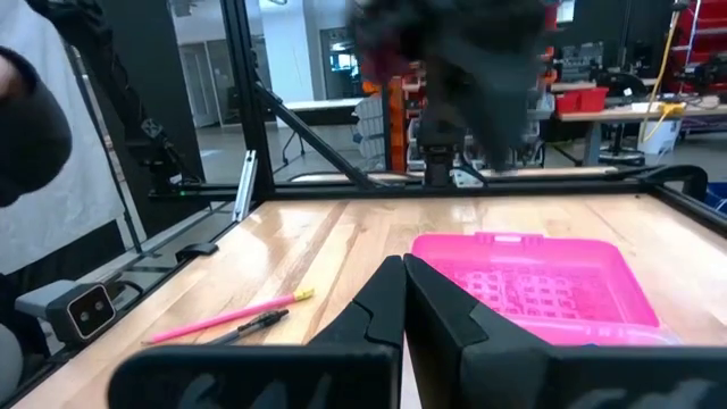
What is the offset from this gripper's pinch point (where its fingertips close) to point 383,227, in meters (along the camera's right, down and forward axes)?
(0.018, 0.017, 0.477)

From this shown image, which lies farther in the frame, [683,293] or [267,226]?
[267,226]

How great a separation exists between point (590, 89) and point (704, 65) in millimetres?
927

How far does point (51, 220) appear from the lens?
6.079 ft

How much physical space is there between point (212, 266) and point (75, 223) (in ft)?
6.552

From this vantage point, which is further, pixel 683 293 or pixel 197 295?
pixel 197 295

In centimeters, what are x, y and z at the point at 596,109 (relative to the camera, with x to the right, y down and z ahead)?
(121.0, -49.9, 190.3)

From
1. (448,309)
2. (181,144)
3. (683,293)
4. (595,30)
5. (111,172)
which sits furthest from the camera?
(595,30)

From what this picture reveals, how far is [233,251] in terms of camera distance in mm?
549

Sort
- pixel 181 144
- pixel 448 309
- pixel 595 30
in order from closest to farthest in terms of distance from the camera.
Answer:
pixel 448 309 → pixel 181 144 → pixel 595 30

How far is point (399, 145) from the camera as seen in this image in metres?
2.415

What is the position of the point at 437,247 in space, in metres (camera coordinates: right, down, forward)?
(0.088, 0.051, 0.445)

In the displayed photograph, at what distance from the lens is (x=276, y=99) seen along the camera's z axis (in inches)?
27.24

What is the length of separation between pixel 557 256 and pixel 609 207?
0.249 metres

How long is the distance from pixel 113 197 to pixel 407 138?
6.023 feet

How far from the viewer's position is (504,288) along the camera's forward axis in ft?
1.299

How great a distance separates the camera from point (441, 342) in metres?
0.067

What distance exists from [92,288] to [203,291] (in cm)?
11.3

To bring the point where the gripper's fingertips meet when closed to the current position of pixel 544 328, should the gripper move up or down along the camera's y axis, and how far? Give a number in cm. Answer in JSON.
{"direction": "down", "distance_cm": 8.2}

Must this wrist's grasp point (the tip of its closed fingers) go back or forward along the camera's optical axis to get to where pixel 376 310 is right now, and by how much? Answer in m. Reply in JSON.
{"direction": "back", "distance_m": 0.039}

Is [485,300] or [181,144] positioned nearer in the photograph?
[485,300]

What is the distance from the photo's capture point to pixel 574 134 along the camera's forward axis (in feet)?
7.147

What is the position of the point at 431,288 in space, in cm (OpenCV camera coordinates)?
(1.5, 1.8, 8.1)

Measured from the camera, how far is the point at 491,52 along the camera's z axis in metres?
0.210

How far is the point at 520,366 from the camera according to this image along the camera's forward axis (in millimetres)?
39

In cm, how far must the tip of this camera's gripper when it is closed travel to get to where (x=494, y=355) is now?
6.3

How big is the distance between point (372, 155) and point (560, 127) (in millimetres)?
1185
